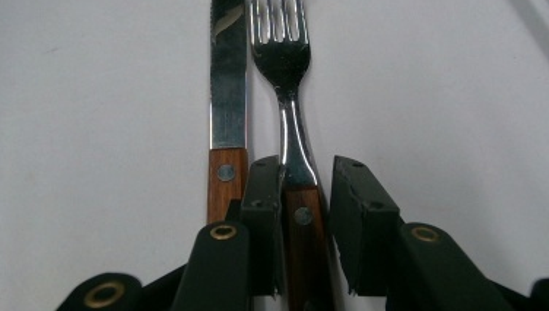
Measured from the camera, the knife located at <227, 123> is 4.5 in away.
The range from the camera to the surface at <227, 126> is 4.3 in.
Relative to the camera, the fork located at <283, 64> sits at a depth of 4.5 in.
